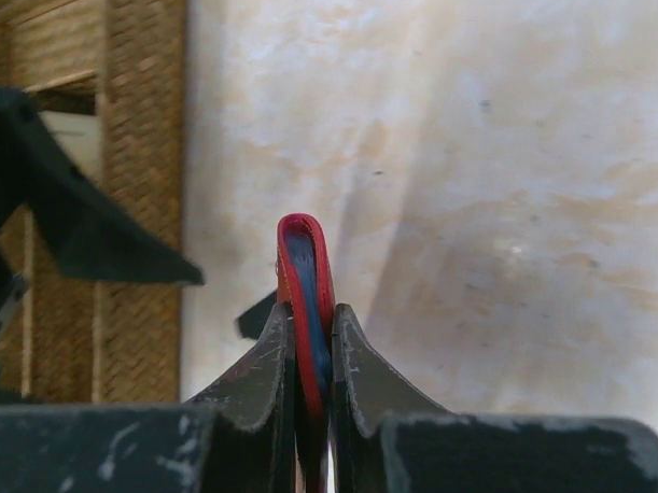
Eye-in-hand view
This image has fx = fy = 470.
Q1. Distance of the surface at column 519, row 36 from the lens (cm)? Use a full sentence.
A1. The surface at column 519, row 36 appears at a camera distance of 20.3 centimetres.

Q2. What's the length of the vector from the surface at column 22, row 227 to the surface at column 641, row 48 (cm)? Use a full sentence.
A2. The surface at column 641, row 48 lies at a distance from the surface at column 22, row 227 of about 42.8 centimetres.

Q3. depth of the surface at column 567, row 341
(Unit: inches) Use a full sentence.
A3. The surface at column 567, row 341 sits 7.6 inches from the camera.

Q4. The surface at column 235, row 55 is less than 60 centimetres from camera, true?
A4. Yes

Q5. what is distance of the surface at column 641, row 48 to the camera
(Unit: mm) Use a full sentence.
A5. The surface at column 641, row 48 has a depth from the camera of 179 millimetres.

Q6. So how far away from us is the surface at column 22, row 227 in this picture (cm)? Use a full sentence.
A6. Measured from the camera, the surface at column 22, row 227 is 38.0 centimetres away.

